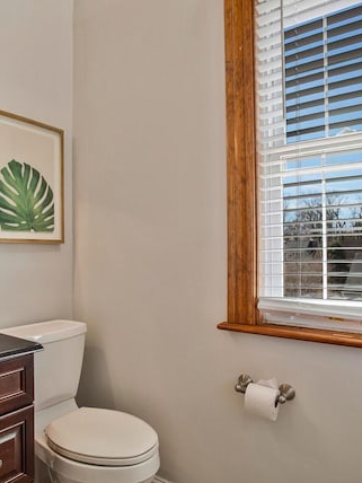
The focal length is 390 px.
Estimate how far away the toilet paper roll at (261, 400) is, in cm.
138.8
